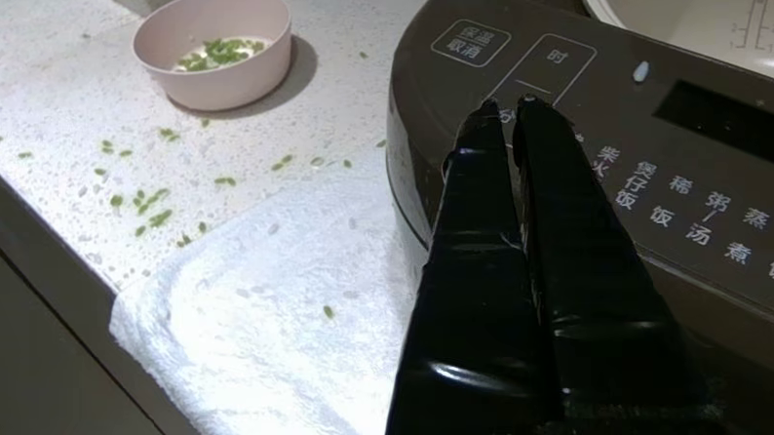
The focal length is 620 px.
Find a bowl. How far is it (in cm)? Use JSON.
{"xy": [225, 13], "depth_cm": 53.0}
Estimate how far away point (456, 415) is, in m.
0.068
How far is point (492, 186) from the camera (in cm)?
10.6
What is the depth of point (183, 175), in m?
0.432
